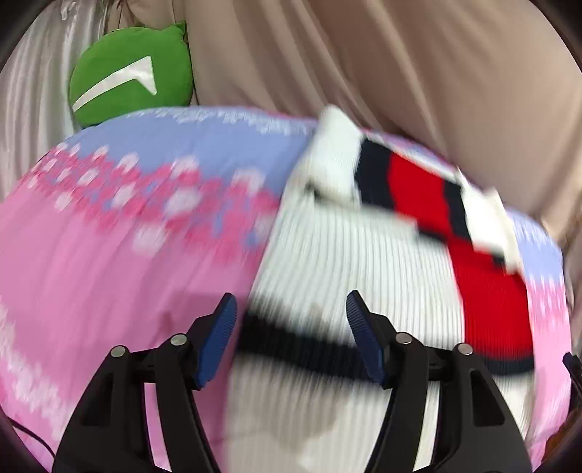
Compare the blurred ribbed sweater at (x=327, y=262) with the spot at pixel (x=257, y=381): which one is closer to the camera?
spot at pixel (x=257, y=381)
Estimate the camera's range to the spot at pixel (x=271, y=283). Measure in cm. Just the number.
16.6
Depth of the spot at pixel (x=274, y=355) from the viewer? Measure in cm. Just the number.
13.4
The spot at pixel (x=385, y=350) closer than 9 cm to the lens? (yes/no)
Yes.
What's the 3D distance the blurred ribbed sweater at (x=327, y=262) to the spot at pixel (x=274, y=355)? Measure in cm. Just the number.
8.5
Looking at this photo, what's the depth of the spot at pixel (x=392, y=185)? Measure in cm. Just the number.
26.3
